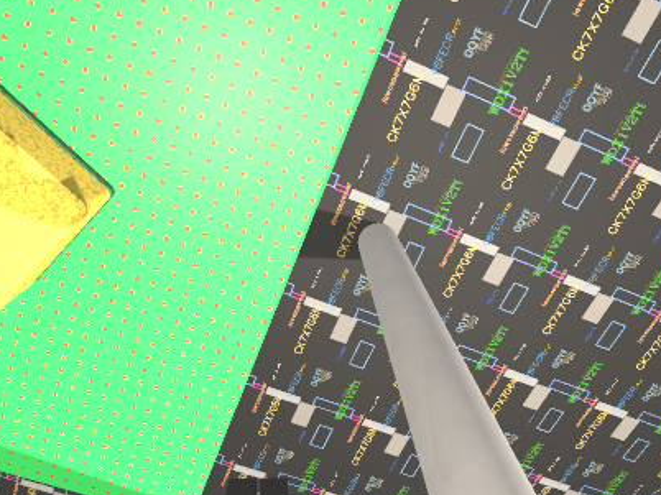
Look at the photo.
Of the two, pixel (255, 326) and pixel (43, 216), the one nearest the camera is pixel (43, 216).
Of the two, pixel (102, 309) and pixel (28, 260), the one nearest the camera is pixel (28, 260).
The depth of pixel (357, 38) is 23.4 cm.
